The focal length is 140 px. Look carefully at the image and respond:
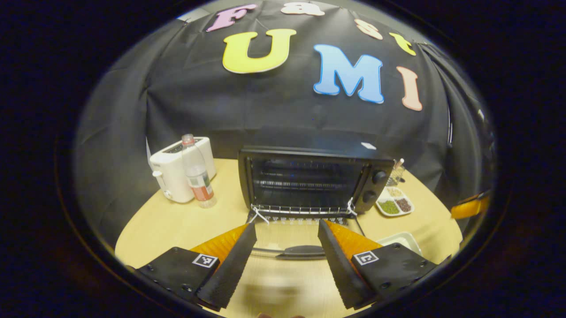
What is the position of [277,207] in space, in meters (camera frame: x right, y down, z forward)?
(-0.013, 0.141, 0.367)

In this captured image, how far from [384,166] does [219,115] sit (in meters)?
0.656

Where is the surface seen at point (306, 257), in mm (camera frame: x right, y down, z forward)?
(50, 234, 237)

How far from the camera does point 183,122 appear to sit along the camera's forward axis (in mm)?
562

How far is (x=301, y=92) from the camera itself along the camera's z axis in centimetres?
54.4

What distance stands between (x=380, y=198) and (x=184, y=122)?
935mm

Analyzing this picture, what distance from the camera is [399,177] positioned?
43.4 centimetres

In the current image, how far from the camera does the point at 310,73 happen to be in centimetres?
49.7

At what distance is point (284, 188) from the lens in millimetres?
436

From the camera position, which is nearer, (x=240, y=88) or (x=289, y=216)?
(x=289, y=216)

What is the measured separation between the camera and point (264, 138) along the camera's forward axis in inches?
14.28

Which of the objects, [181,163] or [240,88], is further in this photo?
[240,88]

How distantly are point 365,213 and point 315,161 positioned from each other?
0.274m

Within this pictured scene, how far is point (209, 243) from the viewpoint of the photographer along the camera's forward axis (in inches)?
3.51

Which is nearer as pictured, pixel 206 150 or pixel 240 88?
pixel 206 150

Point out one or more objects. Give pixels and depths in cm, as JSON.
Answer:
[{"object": "bottle", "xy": [199, 174], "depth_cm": 32.4}, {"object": "door handle", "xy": [300, 251], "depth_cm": 25.0}, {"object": "toaster", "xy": [177, 170], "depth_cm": 32.1}]

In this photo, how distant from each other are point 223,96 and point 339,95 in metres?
0.523

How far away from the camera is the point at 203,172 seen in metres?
0.337
